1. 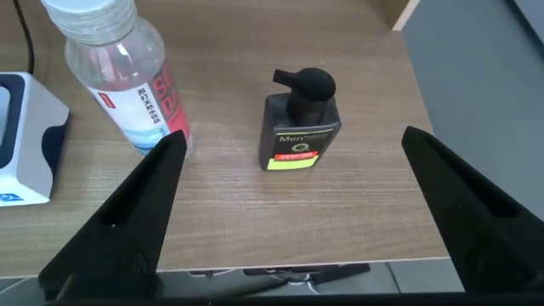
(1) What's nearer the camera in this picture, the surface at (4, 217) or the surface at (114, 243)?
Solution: The surface at (114, 243).
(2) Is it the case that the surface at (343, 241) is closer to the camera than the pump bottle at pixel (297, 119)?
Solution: No.
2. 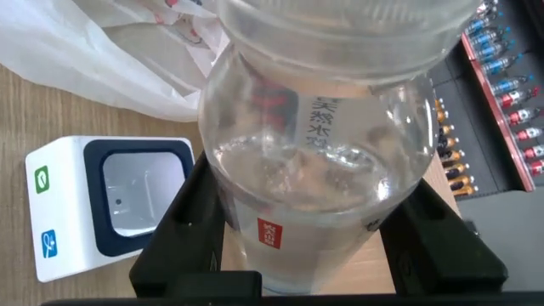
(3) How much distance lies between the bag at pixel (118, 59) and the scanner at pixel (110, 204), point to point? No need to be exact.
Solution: 111 millimeters.
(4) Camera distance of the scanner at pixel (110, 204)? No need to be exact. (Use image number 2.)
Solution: 198 millimeters.
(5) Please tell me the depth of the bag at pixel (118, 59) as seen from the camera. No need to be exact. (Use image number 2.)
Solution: 213 millimeters.
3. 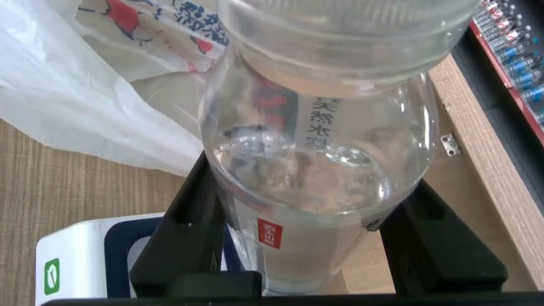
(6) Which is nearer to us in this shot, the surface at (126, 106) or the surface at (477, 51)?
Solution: The surface at (126, 106).
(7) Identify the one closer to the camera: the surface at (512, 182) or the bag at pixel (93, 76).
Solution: The bag at pixel (93, 76).
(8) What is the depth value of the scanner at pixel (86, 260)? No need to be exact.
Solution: 146 millimeters.
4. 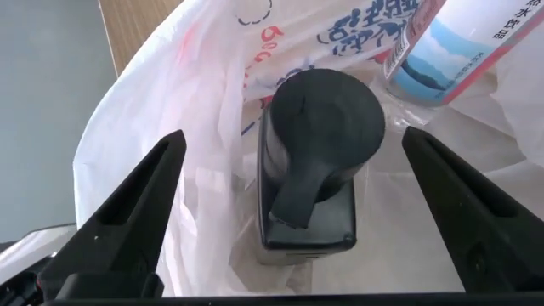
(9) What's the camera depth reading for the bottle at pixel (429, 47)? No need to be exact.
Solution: 158 millimeters.
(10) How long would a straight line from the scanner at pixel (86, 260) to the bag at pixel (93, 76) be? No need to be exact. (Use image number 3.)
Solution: 102 millimeters.
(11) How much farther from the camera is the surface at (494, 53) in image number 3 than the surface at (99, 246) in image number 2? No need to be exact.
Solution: 1275 millimeters.
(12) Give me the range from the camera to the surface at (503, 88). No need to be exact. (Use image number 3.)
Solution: 1469 millimeters.
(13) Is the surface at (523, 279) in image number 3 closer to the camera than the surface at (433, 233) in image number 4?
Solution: No.
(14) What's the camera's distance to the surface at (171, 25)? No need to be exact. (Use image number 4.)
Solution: 120 millimeters.
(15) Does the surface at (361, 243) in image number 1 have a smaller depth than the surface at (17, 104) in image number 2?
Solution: No.
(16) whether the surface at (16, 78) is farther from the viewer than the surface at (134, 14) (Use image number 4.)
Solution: Yes.
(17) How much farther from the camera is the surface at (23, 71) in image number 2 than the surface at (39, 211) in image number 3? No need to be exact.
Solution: 36 millimeters.
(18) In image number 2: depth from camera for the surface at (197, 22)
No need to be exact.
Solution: 402 millimeters.
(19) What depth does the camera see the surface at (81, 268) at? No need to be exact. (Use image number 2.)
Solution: 174 millimeters.
